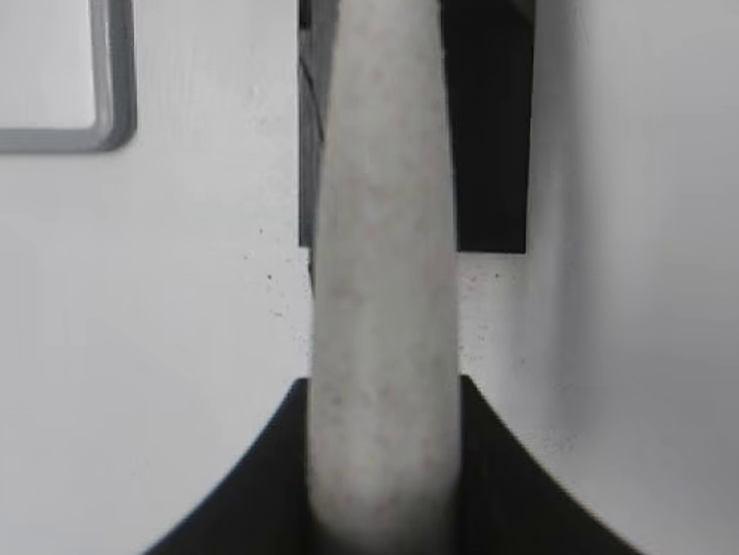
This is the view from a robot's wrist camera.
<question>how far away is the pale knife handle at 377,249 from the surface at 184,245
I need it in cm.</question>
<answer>18.9 centimetres</answer>
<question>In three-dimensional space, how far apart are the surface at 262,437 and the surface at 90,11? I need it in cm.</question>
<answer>20.4 centimetres</answer>
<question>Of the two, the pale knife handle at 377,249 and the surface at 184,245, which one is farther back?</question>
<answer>the surface at 184,245</answer>
